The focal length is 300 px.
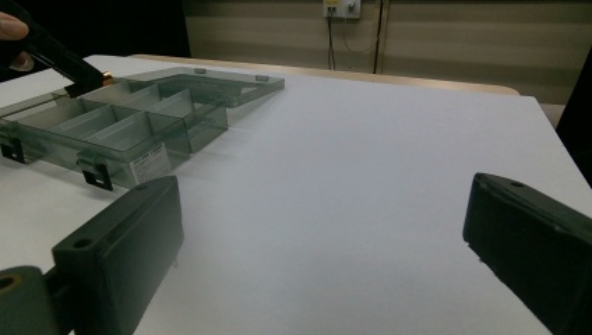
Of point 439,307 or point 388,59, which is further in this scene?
point 388,59

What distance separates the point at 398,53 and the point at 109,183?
148.6 centimetres

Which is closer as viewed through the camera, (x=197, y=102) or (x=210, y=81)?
(x=197, y=102)

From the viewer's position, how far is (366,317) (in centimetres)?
15.6

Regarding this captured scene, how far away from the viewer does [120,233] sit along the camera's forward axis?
6.3 centimetres

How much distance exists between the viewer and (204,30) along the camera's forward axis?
5.483 feet

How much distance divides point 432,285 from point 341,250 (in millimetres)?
55

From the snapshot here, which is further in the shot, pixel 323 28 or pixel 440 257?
pixel 323 28

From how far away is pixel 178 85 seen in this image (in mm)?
338

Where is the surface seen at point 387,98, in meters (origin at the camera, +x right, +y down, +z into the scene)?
(0.119, -0.089, 0.392)

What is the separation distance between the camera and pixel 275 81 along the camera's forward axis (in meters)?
0.428

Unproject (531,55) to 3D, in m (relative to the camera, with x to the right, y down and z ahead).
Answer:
(1.018, -0.484, 1.300)

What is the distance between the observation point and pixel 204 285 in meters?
0.175

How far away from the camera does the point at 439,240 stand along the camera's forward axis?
0.644 feet

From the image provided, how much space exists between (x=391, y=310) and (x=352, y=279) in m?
0.026

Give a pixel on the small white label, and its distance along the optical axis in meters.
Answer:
(150,166), 0.243 meters

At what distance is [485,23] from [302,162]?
1436mm

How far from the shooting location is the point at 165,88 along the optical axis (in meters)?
0.346
